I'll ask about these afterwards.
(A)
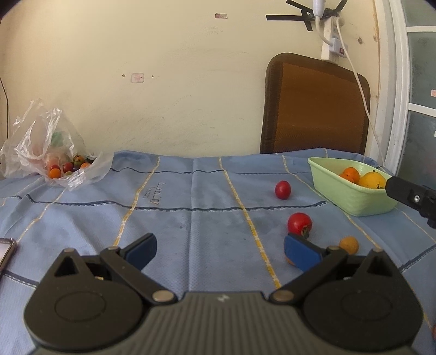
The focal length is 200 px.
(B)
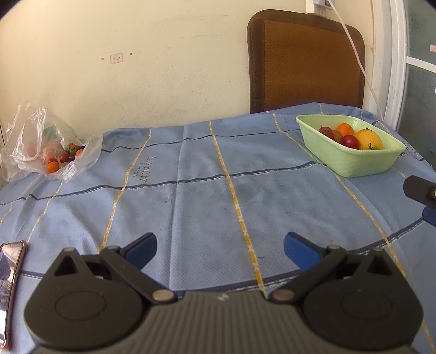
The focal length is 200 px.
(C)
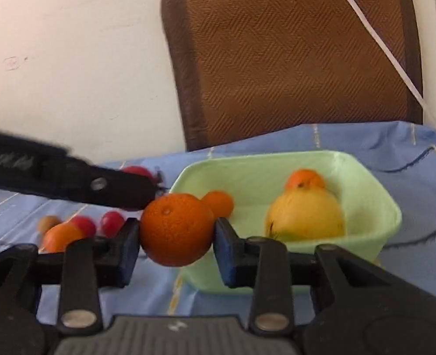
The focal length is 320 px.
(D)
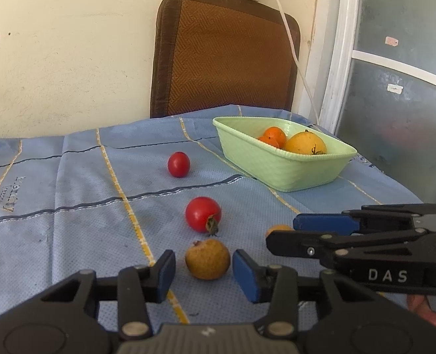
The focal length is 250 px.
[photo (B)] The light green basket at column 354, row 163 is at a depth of 24 cm.
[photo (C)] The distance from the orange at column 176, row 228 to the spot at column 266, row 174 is 23 cm.
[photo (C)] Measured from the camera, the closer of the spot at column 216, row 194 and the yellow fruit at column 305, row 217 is the yellow fruit at column 305, row 217.
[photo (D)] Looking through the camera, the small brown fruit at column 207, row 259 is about 14 cm away.
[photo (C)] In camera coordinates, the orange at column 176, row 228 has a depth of 13 cm.
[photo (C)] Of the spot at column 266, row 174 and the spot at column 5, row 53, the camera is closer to the spot at column 266, row 174.
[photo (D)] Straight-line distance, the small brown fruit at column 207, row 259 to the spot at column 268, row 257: 6 cm.
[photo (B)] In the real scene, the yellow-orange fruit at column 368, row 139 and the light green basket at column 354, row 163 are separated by 7 cm, point to point.
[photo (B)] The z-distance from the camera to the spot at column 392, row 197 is 22 cm.
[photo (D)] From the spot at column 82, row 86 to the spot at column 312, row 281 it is 46 cm.
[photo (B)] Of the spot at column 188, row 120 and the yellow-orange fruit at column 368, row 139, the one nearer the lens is the yellow-orange fruit at column 368, row 139.
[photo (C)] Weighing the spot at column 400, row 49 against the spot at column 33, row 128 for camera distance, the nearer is the spot at column 400, row 49.
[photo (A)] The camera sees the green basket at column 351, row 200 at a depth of 26 cm.
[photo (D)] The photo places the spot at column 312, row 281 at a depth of 9 cm.
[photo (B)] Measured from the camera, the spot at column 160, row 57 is 39 cm away.
